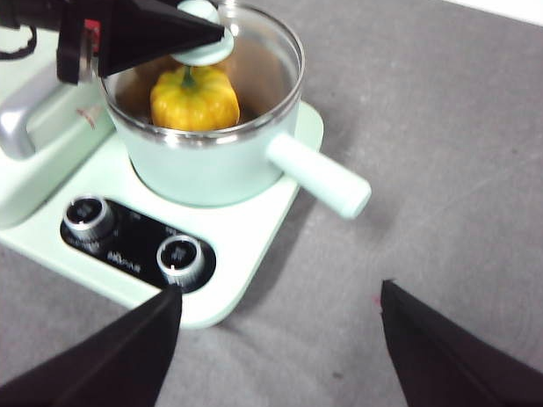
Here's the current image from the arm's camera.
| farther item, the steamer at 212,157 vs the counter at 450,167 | counter |
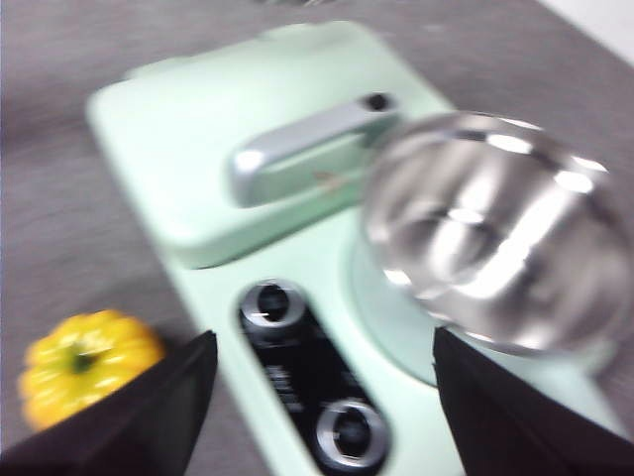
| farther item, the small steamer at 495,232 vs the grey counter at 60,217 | grey counter |
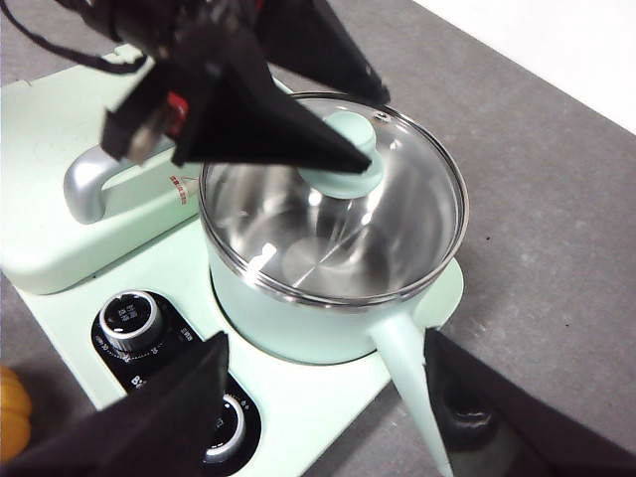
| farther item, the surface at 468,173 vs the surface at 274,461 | surface at 468,173 |
